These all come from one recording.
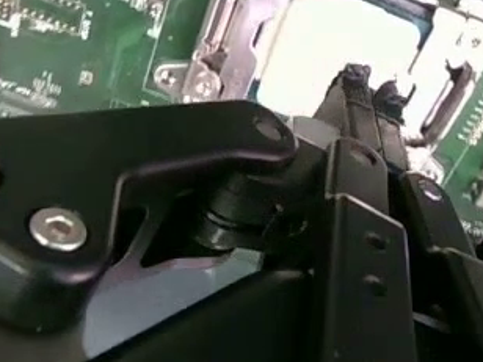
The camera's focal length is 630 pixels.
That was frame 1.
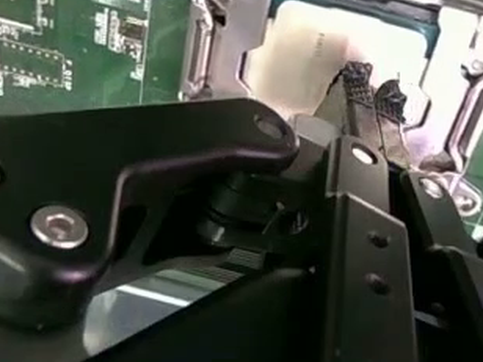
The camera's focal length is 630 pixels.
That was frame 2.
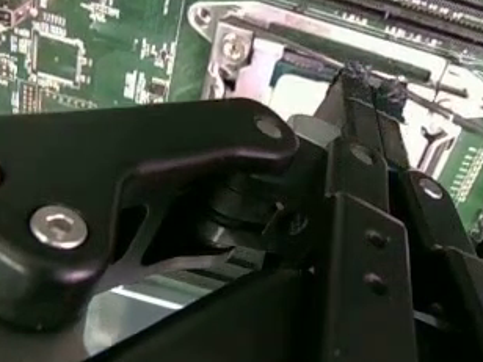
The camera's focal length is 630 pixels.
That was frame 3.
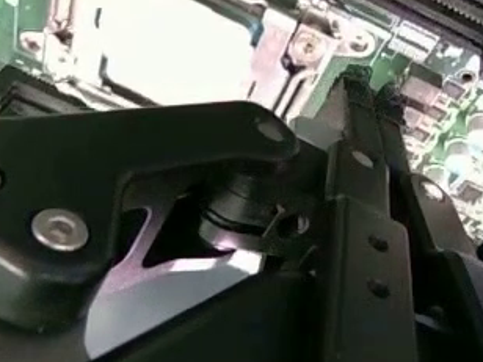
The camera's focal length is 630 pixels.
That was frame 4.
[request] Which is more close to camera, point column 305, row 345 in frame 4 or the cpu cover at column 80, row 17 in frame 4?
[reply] Point column 305, row 345 in frame 4
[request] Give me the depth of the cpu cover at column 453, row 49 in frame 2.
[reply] Approx. 15.0 centimetres
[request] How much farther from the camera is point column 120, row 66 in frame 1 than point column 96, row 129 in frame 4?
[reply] 11.2 centimetres
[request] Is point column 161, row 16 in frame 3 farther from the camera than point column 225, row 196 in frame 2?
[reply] Yes
